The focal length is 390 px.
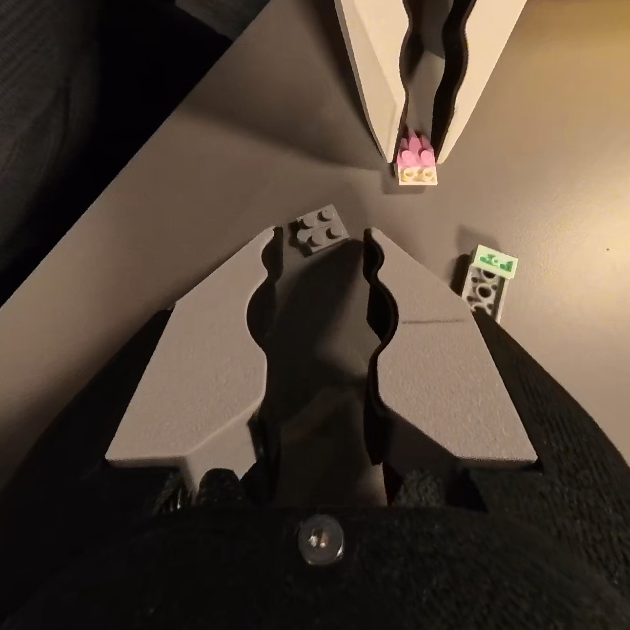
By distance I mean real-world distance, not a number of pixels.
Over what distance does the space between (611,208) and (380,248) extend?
0.12m

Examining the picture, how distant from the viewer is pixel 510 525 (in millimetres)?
58

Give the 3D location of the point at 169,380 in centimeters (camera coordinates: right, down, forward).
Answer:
(-2.8, 1.2, 8.0)

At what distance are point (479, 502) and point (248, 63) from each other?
18.7cm

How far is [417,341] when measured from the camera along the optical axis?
86mm

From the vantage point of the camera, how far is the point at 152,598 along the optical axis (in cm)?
5.0

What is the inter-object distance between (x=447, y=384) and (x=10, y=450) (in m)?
0.14

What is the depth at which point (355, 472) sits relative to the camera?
139mm

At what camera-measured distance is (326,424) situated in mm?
142

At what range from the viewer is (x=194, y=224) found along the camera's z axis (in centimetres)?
15.3

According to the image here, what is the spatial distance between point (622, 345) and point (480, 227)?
69 millimetres

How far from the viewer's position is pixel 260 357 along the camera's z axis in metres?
0.08

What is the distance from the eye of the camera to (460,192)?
16.0 cm

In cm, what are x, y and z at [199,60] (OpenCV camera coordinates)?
(-8.7, -19.5, 28.0)

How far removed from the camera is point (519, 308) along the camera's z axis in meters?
0.15

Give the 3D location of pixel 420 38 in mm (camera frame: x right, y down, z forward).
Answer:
(52, -135, 175)
